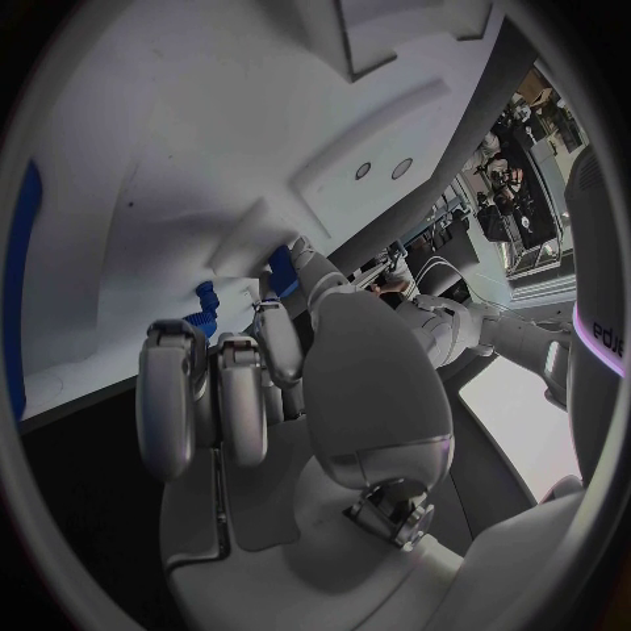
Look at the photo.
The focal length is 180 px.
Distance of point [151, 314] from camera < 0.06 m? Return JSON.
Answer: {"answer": false}
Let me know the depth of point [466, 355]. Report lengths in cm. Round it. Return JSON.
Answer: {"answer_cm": 218}
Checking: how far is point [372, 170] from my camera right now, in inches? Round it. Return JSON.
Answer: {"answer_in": 4}
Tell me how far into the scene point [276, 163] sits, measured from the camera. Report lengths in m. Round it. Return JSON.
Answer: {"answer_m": 0.07}
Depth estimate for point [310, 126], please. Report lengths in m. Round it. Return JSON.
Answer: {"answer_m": 0.06}
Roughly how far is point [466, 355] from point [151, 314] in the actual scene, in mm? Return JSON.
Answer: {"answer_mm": 3391}
